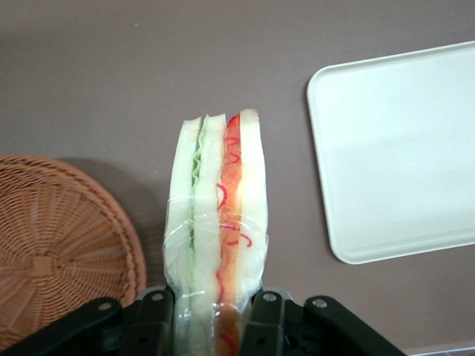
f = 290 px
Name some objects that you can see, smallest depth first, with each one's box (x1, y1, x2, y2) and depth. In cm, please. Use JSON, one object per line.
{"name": "brown wicker basket", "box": [0, 156, 146, 351], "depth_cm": 37.7}
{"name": "white plastic tray", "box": [307, 42, 475, 264], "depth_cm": 38.4}

